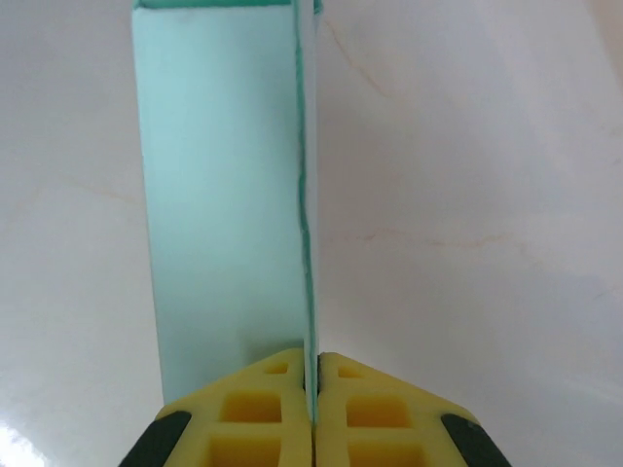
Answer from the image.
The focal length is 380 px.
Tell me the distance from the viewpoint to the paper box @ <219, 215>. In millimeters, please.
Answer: I'd say 94 mm.
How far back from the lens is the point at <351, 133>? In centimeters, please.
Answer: Approximately 27.1 cm.
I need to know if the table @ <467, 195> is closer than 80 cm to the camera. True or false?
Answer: true
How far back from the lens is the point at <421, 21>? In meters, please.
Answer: Maybe 0.298 m.
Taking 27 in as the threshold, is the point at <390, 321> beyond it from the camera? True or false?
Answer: false
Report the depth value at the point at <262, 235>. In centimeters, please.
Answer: The point at <262, 235> sits about 9.3 cm away.
